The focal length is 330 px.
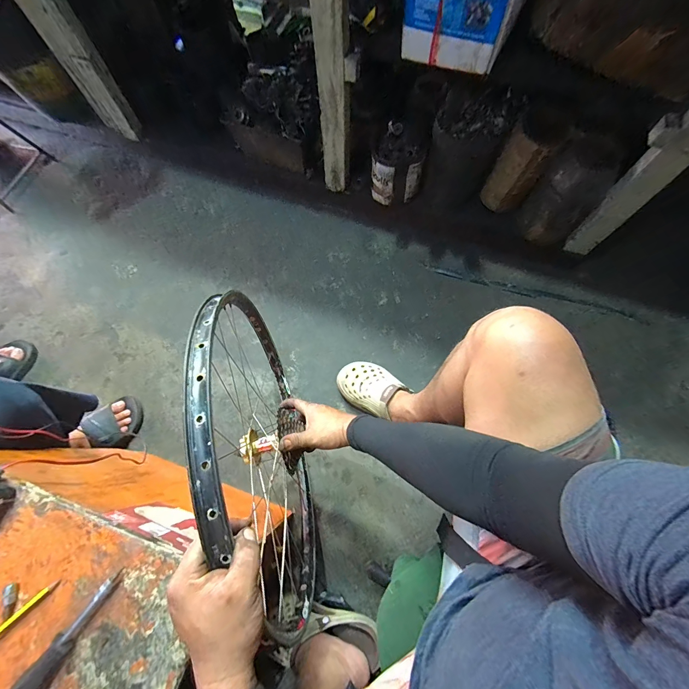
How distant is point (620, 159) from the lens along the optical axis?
0.73 m

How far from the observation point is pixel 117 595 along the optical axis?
37.5 cm

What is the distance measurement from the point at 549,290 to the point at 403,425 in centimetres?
81.1

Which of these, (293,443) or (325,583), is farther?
(325,583)

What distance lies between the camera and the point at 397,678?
1.314ft

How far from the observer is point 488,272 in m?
1.02

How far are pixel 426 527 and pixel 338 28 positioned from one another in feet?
3.62

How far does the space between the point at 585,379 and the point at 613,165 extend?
0.67m

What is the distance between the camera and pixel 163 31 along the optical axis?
1015 millimetres

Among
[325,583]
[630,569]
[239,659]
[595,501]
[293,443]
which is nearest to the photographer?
[630,569]

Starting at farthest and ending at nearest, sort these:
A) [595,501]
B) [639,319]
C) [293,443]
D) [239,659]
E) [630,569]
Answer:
1. [639,319]
2. [293,443]
3. [239,659]
4. [595,501]
5. [630,569]

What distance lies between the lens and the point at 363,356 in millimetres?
952

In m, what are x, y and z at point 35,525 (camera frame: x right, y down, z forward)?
(-0.382, 0.224, 0.405)

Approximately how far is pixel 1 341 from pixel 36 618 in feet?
3.14

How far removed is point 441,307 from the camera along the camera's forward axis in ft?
3.31

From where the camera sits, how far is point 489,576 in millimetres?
396

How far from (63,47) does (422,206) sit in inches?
43.07

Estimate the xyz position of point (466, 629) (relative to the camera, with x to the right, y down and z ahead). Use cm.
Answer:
(12.3, 28.6, 32.8)

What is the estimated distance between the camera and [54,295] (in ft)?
3.41

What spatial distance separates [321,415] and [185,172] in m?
1.10

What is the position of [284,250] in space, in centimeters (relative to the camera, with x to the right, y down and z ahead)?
(-19.7, -30.9, 107.8)

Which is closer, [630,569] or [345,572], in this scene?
[630,569]

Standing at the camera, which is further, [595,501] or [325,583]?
[325,583]
